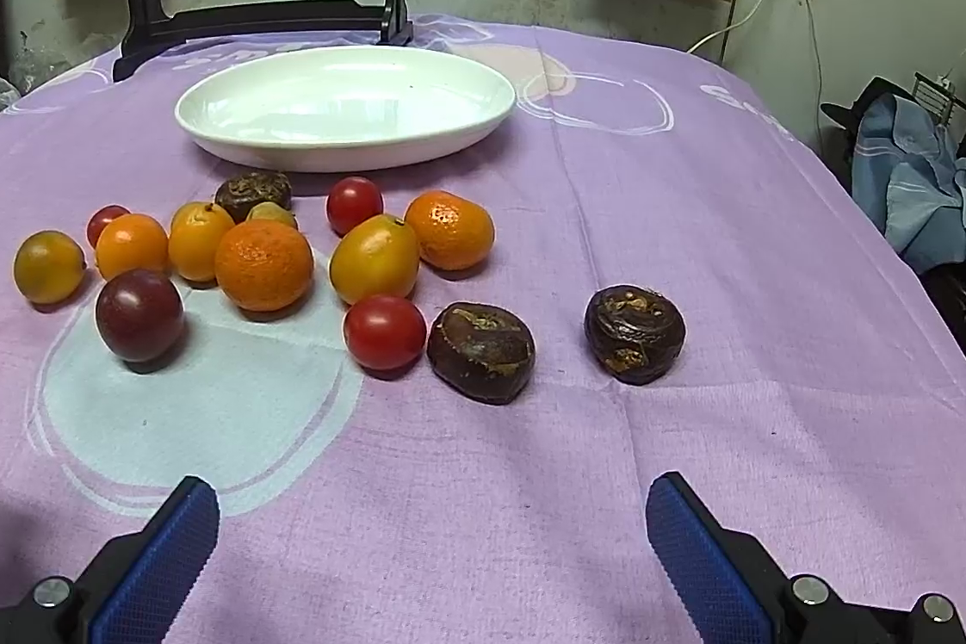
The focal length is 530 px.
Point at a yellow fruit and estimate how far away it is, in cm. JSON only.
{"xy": [377, 257], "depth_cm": 21.2}
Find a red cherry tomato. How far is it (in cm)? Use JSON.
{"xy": [387, 331], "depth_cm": 19.4}
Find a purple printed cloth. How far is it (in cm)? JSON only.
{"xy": [434, 641], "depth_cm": 13.0}
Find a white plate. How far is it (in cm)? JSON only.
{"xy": [338, 109], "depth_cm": 39.7}
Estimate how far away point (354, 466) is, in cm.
17.3
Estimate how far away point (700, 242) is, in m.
0.279
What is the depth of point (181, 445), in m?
0.173
